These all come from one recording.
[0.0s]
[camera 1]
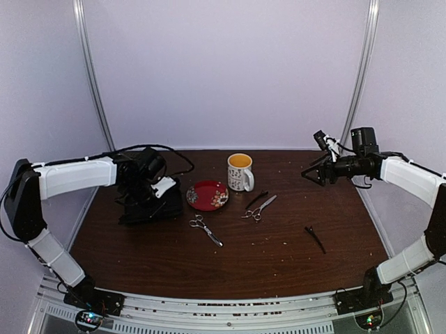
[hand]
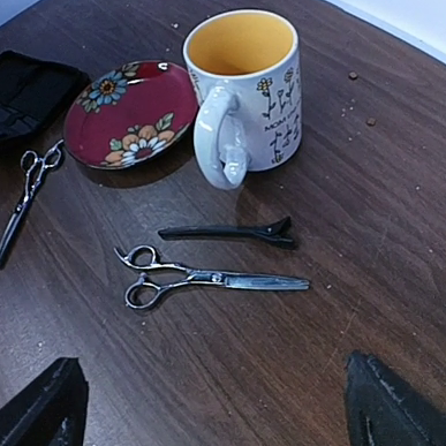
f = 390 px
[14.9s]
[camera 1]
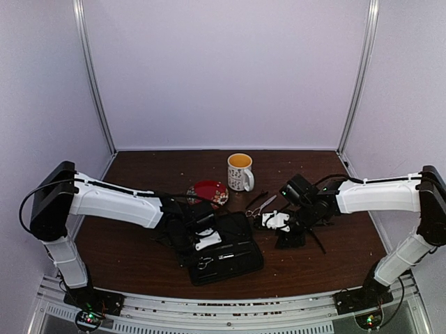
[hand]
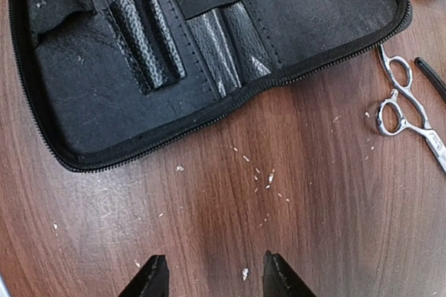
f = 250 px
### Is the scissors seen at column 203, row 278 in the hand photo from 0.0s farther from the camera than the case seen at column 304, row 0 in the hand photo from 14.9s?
Yes.

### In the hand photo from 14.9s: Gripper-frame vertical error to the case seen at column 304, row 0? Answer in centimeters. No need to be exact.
10 centimetres up.

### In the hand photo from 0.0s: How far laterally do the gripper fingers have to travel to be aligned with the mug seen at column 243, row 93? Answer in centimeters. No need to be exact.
2 centimetres right.

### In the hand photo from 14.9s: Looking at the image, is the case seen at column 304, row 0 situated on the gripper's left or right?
Right.

